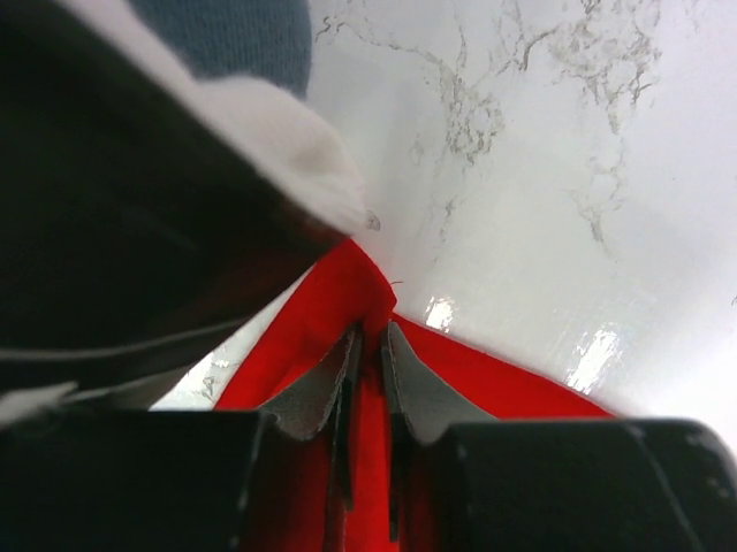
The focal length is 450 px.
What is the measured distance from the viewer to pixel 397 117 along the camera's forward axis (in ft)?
0.443

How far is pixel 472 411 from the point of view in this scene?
78 mm

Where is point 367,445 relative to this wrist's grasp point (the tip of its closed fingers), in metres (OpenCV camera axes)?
(-0.001, 0.039, 0.005)

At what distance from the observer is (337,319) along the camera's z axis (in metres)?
0.151

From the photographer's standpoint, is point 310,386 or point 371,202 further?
point 371,202

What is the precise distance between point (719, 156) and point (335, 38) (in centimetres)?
12.6

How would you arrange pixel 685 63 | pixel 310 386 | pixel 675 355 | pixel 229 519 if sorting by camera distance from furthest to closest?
pixel 675 355 → pixel 685 63 → pixel 310 386 → pixel 229 519

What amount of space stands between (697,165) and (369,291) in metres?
0.113

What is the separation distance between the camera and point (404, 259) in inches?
5.82

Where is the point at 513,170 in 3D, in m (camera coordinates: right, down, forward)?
(0.043, -0.034, 0.141)

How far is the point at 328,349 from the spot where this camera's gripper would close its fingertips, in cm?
1.6

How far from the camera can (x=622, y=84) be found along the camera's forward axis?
135 mm

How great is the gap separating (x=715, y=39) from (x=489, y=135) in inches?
2.80

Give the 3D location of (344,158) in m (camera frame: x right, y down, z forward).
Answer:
(-0.009, -0.036, 0.137)

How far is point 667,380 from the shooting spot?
165mm

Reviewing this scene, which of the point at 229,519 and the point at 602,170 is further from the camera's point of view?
the point at 602,170

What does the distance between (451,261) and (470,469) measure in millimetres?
115

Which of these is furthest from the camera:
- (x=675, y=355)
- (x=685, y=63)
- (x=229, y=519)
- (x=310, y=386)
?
(x=675, y=355)

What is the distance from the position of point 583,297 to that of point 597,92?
6.6 cm

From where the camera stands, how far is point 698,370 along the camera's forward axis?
0.165 metres

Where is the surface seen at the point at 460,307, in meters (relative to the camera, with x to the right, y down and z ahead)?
(0.029, 0.010, 0.154)

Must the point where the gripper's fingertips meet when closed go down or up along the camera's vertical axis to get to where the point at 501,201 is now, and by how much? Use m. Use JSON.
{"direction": "up", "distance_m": 0.043}

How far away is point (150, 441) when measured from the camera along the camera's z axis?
0.107 feet

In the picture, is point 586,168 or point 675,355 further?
point 675,355

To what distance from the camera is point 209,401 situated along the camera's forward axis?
0.160 meters

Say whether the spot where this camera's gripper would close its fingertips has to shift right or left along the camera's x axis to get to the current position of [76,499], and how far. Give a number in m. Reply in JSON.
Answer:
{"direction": "left", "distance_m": 0.019}

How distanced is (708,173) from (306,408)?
0.483 ft
